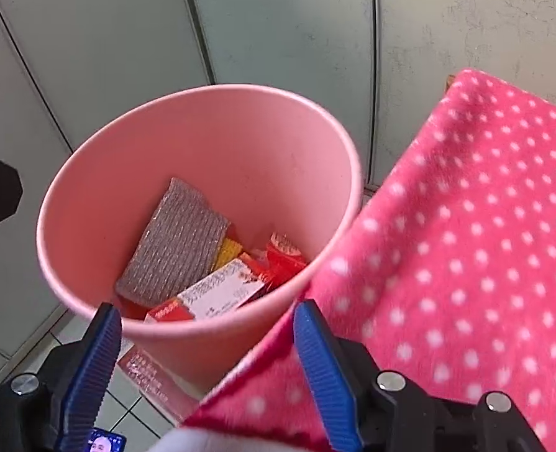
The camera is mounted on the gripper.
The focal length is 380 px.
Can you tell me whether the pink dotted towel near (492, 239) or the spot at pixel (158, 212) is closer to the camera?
the pink dotted towel near (492, 239)
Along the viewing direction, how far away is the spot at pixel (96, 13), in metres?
about 0.493m
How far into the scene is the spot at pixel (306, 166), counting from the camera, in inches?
about 12.3in
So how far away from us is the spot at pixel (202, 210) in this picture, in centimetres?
about 37.8cm
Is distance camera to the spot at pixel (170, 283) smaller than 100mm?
no
